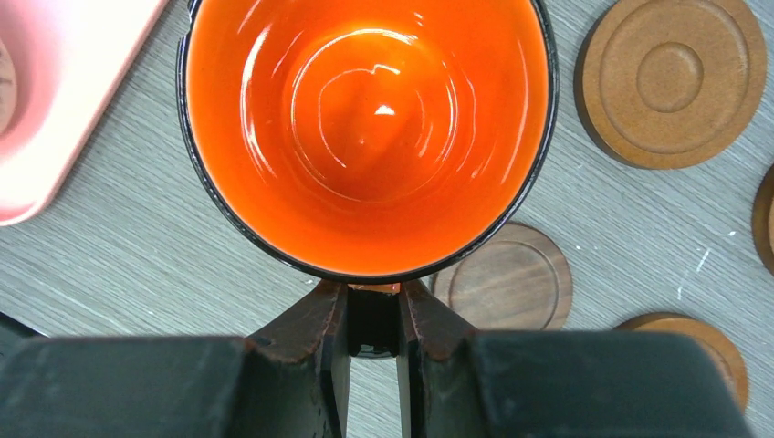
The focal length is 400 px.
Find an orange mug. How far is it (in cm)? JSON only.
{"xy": [366, 107], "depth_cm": 14.2}
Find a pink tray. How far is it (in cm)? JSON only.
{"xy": [71, 38], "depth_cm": 22.0}
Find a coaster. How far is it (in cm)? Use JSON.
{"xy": [507, 287], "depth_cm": 24.6}
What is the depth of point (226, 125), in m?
0.103
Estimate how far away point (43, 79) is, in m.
0.222
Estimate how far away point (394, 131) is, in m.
0.144
